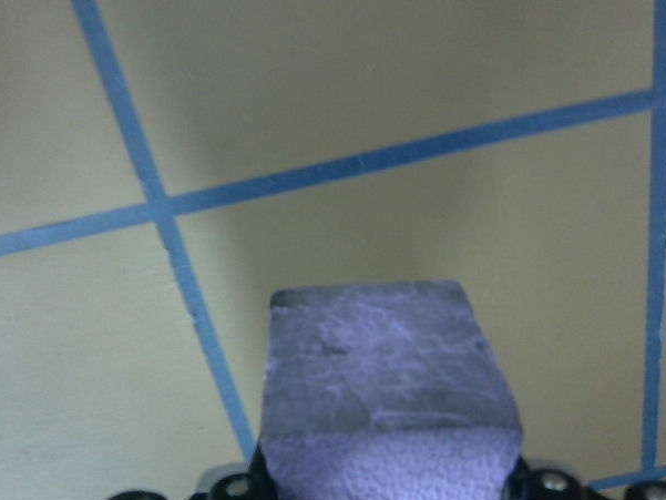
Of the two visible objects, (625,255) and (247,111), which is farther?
(625,255)

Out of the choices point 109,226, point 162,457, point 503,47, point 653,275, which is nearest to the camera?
point 503,47

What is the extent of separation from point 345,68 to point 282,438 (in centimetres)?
17.9

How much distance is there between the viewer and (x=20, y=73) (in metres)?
0.236

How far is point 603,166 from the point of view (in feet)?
0.860

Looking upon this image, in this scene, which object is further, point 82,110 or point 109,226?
point 109,226

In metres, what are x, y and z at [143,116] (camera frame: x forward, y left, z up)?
(0.245, 0.091, 0.064)

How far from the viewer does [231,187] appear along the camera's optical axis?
0.259m

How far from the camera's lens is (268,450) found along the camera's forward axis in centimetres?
11.6

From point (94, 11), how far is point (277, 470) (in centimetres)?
21.3

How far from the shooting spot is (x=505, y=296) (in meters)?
0.288

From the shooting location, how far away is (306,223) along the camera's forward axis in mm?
268

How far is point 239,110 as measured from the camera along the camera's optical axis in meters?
0.246

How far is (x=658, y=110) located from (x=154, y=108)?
0.812 feet

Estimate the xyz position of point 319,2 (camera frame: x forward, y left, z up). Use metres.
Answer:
(0.229, 0.006, 0.111)

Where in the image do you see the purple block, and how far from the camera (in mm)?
[388, 398], 123 mm

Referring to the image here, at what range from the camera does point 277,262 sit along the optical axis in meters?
0.276

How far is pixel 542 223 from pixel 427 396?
18.1 centimetres
